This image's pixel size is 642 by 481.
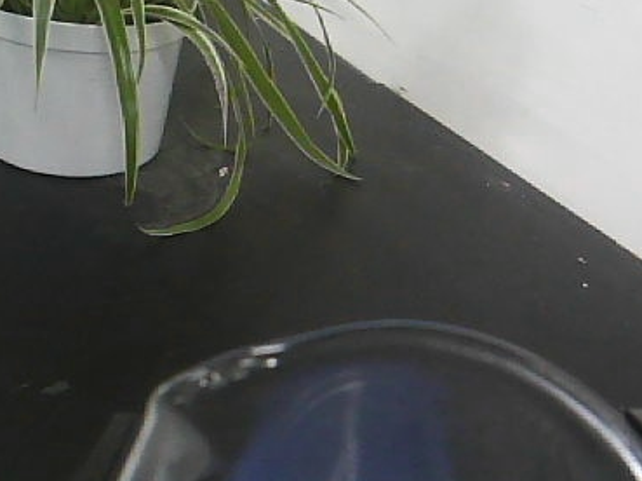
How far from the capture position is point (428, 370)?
4.53 inches

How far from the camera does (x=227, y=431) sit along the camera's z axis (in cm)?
11.3

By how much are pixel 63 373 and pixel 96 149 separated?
0.22 meters

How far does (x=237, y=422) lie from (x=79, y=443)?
0.38 m

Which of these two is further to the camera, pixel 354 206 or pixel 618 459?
pixel 354 206

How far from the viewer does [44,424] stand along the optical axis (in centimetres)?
47.0

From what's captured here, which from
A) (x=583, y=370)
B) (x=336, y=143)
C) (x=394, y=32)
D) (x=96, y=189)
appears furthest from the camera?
(x=394, y=32)

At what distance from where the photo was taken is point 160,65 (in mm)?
683

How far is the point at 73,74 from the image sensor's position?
629 mm

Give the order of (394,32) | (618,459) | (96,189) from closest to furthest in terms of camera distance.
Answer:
(618,459) < (96,189) < (394,32)

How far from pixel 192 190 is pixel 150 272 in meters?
0.12

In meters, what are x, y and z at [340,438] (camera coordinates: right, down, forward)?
(0.003, 0.027, 0.116)

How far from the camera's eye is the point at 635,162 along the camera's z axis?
28.15 inches

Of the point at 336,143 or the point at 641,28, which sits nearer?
the point at 641,28

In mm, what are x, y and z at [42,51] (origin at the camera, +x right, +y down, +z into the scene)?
(-155, -106, 498)

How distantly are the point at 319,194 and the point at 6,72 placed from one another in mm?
263

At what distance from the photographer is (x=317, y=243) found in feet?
2.24

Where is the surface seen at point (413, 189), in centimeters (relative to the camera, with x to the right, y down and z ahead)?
(8.5, -4.7, 79.2)

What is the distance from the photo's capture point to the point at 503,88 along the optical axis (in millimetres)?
827

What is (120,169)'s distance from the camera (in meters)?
0.70

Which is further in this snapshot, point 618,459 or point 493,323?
point 493,323

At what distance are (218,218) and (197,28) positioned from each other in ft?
0.50

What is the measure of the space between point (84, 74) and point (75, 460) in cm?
29.3
